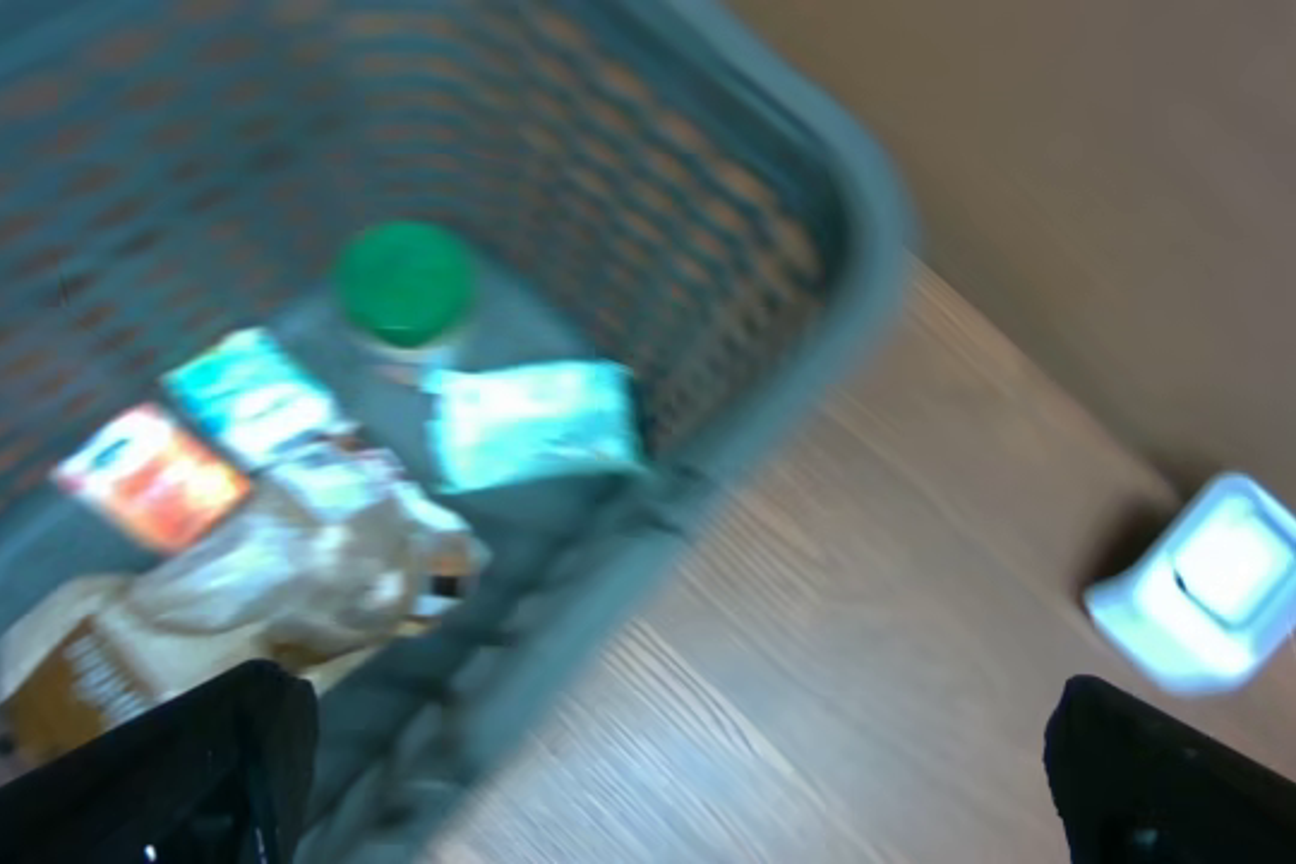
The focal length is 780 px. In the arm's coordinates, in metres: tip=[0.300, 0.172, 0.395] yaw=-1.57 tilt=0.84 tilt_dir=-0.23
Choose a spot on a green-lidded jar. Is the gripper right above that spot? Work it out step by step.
Green-lidded jar: at (402, 274)
Where the gripper would land: (551, 715)
Error right in the image: about -0.077 m
Error up in the image: about 0.223 m
Image right, in the arm's axes = (cos(yaw), sin(yaw)) = (cos(-1.57), sin(-1.57)) = (0.001, -1.000)
Image up, in the arm's axes = (-sin(yaw), cos(yaw)) = (1.000, 0.001)
Move = error right * image right + error up * image up = -0.077 * (0.001, -1.000) + 0.223 * (1.000, 0.001) = (0.223, 0.077) m
New position = tip + move = (0.300, 0.172) + (0.223, 0.077) = (0.523, 0.249) m
Distance to move = sqrt(0.223^2 + 0.077^2) = 0.236 m
Lined up (within 0.02 m)? 0.236 >= 0.02, so no
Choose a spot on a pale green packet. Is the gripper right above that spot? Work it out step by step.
Pale green packet: at (531, 421)
Where the gripper would land: (551, 715)
Error right in the image: about 0.001 m
Error up in the image: about 0.168 m
Image right, in the arm's axes = (cos(yaw), sin(yaw)) = (cos(-1.57), sin(-1.57)) = (0.001, -1.000)
Image up, in the arm's axes = (-sin(yaw), cos(yaw)) = (1.000, 0.001)
Move = error right * image right + error up * image up = 0.001 * (0.001, -1.000) + 0.168 * (1.000, 0.001) = (0.168, -0.001) m
New position = tip + move = (0.300, 0.172) + (0.168, -0.001) = (0.468, 0.171) m
Distance to move = sqrt(0.168^2 + (-0.001)^2) = 0.168 m
Lined up (within 0.02 m)? 0.168 >= 0.02, so no
